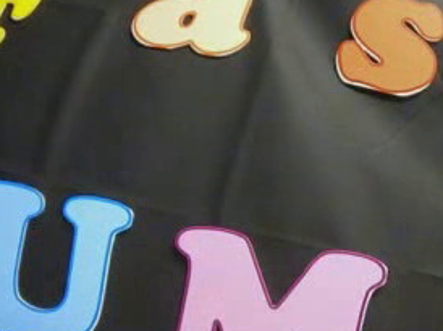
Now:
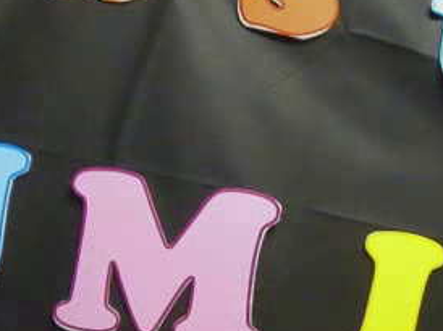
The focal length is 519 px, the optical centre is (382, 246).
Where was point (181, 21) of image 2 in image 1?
[280, 77]
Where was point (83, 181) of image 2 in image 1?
[187, 240]
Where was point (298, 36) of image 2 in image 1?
[398, 93]
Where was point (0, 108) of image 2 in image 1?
[100, 162]
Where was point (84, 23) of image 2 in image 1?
[181, 76]
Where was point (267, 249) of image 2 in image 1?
[373, 311]
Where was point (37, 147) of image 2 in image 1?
[139, 203]
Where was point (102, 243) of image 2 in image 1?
[206, 301]
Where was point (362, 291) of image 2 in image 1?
out of view
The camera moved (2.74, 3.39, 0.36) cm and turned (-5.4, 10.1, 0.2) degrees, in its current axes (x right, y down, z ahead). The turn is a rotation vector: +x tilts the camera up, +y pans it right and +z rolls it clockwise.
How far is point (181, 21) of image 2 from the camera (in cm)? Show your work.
In image 1: (280, 77)
Lens distortion: too large to triangulate
Depth ≈ 83.0 cm
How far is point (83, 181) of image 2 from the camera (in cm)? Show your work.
In image 1: (187, 240)
Lens distortion: too large to triangulate
Depth ≈ 76.1 cm
